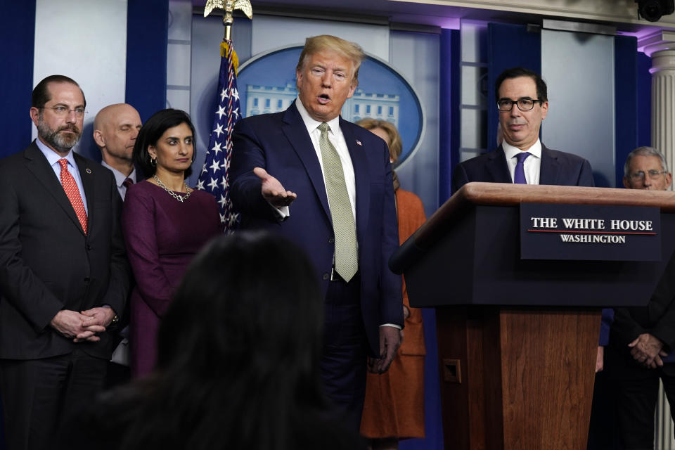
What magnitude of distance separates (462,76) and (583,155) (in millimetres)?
951

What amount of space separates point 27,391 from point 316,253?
4.36 ft

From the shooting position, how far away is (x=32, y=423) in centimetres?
301

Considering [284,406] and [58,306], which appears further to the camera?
[58,306]

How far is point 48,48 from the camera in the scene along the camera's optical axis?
4.52 m

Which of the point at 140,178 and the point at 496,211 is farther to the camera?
the point at 140,178

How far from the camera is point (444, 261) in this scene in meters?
1.83

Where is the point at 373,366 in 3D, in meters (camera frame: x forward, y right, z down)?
(2.72, 0.12, 0.48)

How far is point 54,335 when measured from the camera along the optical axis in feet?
10.0

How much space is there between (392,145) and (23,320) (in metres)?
2.16

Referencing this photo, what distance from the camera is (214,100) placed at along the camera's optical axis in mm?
4953

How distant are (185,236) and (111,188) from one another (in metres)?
0.44

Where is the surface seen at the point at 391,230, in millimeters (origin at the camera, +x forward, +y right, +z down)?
(2750, 186, 20)

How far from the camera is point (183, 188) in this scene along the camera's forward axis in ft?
11.2

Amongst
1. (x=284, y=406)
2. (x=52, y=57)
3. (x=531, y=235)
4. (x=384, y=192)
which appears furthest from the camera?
(x=52, y=57)

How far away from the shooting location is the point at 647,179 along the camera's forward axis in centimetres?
438

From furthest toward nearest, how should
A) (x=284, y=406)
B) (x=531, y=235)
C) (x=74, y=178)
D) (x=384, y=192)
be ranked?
(x=74, y=178) > (x=384, y=192) > (x=531, y=235) > (x=284, y=406)

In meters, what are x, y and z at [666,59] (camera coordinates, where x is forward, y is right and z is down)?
(5.43, 2.22, -1.12)

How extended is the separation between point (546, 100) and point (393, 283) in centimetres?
100

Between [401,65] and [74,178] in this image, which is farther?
[401,65]

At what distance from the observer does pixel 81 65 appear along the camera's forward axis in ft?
15.0

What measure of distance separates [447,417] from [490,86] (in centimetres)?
349

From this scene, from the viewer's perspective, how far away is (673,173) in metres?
5.26
